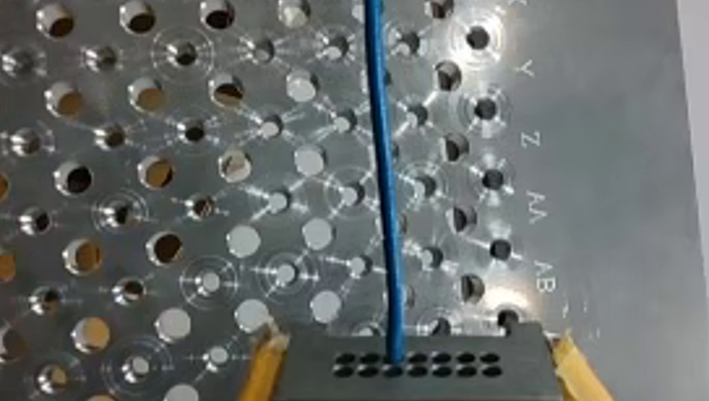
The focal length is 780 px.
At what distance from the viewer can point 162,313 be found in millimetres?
206

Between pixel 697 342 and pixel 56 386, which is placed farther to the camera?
pixel 697 342

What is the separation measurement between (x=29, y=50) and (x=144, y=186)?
0.044 m

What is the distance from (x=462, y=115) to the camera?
22.2 cm

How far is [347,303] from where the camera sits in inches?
8.39

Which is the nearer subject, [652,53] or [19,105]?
[19,105]

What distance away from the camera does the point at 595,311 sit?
22.2 centimetres

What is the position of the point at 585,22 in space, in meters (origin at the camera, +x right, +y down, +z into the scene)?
(0.067, -0.052, 0.228)

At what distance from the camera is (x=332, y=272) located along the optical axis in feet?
0.699

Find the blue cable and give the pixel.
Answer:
[381, 157]

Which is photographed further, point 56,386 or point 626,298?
point 626,298

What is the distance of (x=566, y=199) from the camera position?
0.734 feet

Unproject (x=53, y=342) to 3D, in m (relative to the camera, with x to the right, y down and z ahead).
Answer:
(-0.076, 0.036, 0.203)

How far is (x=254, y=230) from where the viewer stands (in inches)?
8.32

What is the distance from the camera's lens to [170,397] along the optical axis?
205mm

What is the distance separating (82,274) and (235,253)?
1.52 inches

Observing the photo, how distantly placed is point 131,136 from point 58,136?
1.8cm
